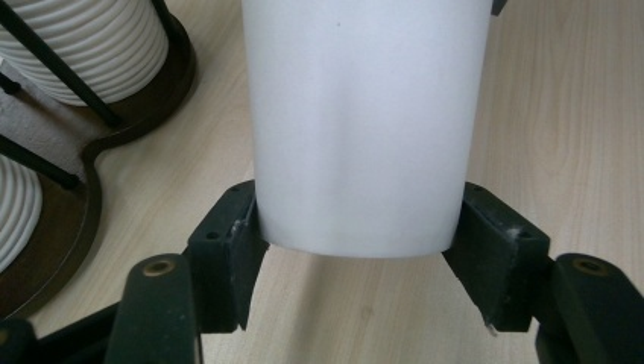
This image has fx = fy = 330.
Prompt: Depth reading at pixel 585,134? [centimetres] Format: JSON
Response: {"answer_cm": 19.2}

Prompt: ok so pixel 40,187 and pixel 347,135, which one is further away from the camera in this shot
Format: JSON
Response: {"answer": "pixel 40,187"}

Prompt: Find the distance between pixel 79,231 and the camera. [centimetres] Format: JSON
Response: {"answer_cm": 15.3}

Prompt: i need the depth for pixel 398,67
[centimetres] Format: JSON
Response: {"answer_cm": 6.2}

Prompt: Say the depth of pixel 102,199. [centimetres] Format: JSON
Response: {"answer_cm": 17.0}

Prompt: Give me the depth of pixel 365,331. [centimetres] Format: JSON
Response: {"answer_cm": 14.8}

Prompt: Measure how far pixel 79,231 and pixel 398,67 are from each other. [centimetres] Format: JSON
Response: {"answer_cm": 16.3}

